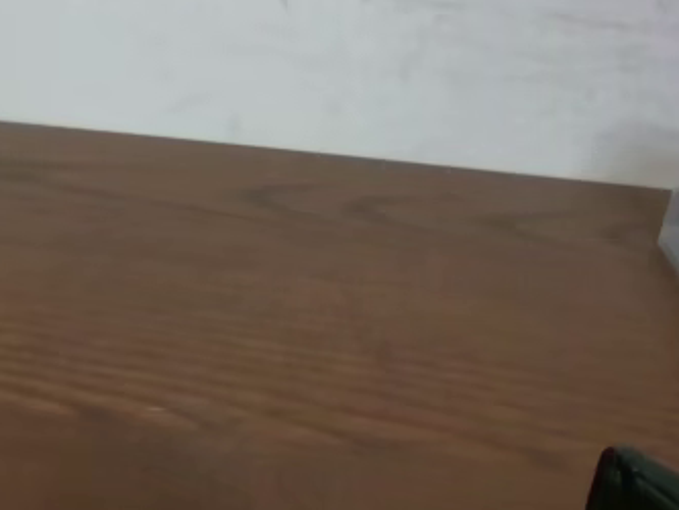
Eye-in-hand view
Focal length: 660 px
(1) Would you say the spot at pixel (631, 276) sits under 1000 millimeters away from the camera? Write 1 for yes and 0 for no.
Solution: 1
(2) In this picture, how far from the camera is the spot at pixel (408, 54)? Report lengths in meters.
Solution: 0.566 meters
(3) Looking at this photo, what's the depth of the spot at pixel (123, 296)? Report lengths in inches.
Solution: 15.4 inches
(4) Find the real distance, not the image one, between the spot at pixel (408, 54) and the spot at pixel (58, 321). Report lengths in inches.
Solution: 14.3 inches
